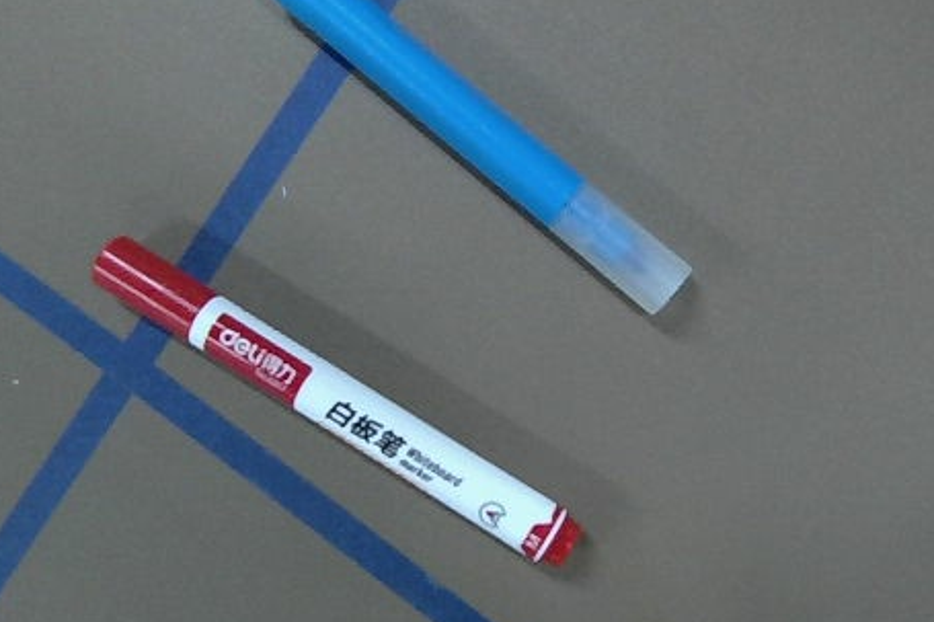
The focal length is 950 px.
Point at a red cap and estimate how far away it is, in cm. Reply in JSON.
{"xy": [157, 290], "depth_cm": 24.7}
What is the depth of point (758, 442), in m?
0.246
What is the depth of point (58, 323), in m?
0.263
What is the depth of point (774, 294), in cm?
24.4
